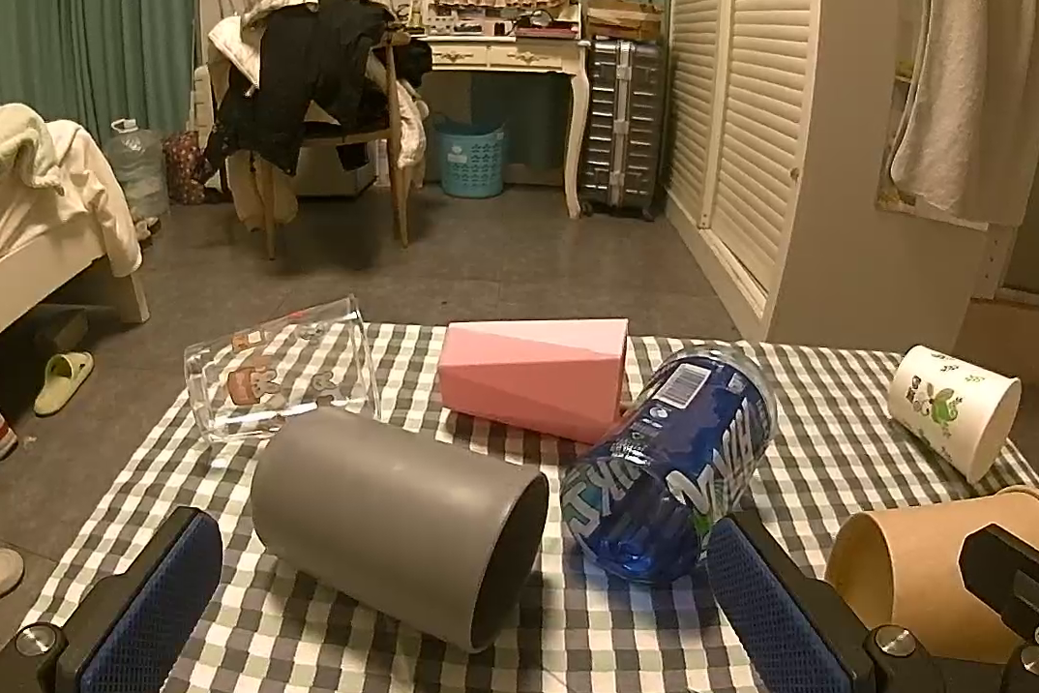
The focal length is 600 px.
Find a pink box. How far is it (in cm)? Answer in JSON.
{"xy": [535, 375], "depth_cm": 30.0}
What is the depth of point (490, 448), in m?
0.317
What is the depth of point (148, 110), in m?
2.782
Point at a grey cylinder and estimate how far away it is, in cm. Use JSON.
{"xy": [423, 527], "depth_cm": 18.5}
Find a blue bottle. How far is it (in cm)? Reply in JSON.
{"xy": [642, 501], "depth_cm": 21.3}
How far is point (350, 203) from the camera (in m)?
2.397
